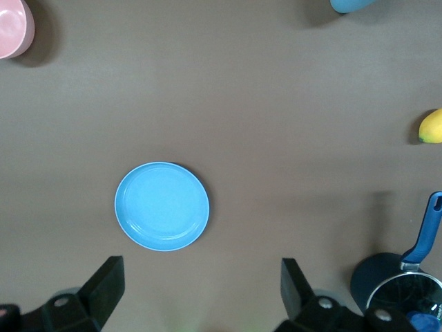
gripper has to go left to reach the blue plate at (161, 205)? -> yes
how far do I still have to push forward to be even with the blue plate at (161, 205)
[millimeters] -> 410 mm
